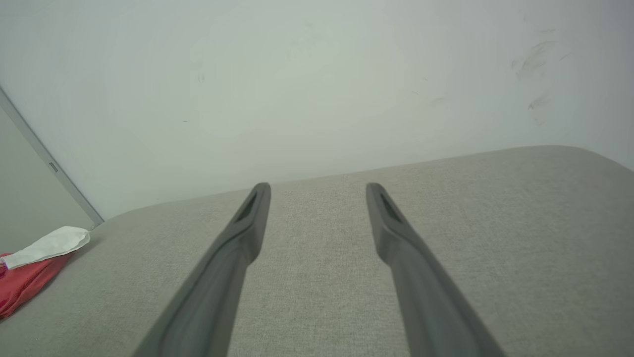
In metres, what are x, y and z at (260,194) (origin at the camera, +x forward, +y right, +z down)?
(0.099, -0.023, 0.008)

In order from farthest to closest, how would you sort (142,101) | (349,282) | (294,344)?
(142,101) → (349,282) → (294,344)

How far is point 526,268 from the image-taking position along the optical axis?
0.745ft

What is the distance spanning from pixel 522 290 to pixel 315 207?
0.901 ft

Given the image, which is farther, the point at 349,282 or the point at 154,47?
the point at 154,47

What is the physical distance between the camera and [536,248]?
0.243 m

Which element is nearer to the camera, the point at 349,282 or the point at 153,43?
the point at 349,282

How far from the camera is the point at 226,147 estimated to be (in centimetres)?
69.5

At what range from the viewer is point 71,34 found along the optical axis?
60.4 cm

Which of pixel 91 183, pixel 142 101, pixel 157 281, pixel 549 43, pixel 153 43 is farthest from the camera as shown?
pixel 91 183

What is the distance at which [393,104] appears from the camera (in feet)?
1.867

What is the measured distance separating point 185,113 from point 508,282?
75.2 centimetres

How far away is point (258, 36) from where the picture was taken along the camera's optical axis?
54.4 cm

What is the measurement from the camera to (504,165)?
1.257 ft

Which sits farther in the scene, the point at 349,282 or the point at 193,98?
the point at 193,98

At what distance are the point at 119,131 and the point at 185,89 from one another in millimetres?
297

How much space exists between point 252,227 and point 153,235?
0.495 meters

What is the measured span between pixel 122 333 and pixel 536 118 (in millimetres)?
844

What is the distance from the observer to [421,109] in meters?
0.565

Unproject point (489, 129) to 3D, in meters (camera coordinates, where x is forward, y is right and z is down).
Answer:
(0.561, 0.409, -0.108)

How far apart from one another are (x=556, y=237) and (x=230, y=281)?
33.7cm

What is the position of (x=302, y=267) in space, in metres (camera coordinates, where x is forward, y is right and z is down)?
(0.295, -0.017, 0.113)

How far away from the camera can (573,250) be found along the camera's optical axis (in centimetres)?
23.1
